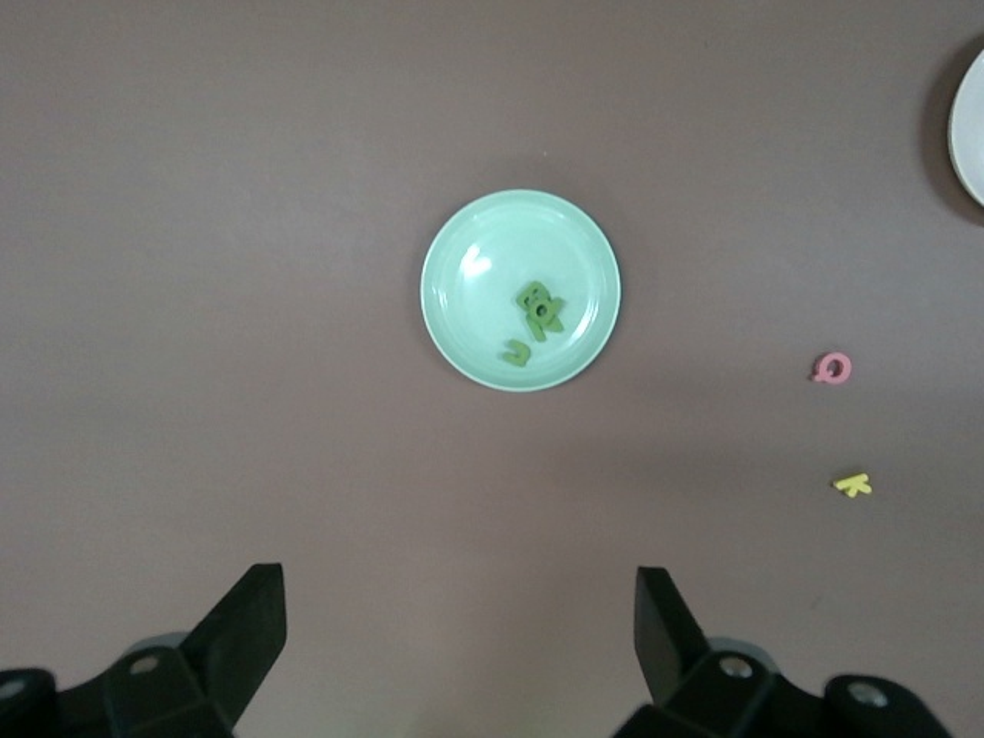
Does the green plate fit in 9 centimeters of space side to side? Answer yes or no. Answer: no
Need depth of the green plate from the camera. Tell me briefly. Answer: Depth: 61.0 centimeters.
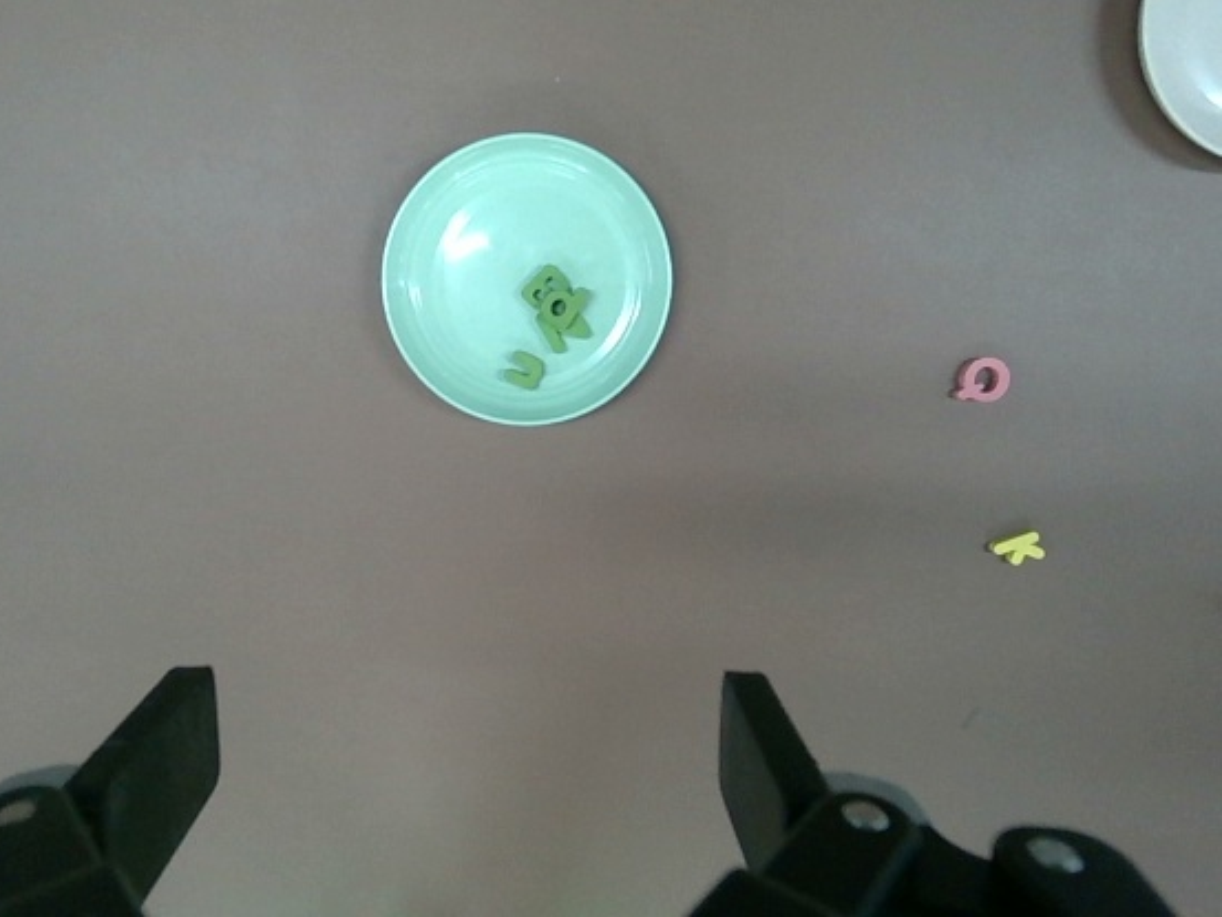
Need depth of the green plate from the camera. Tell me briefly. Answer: Depth: 60.3 centimeters.
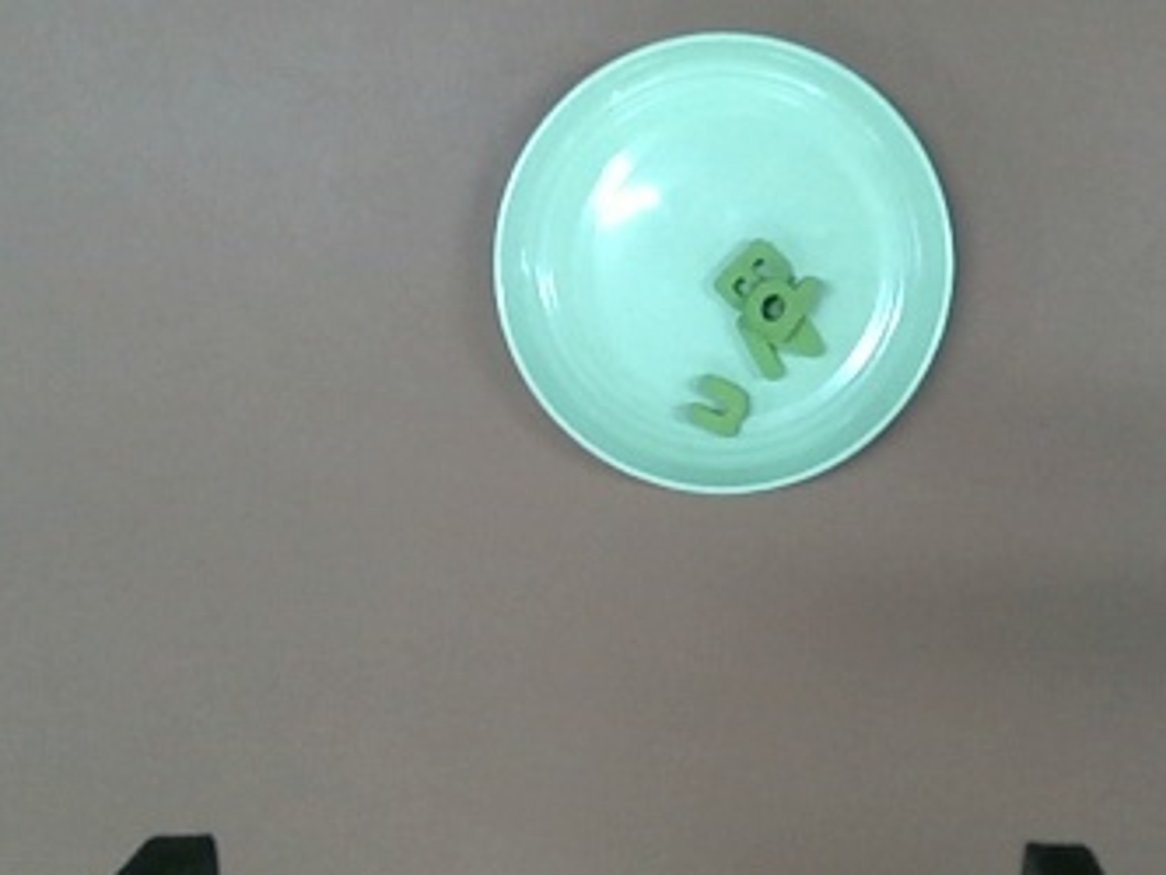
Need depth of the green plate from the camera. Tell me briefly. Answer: Depth: 60.6 centimeters.
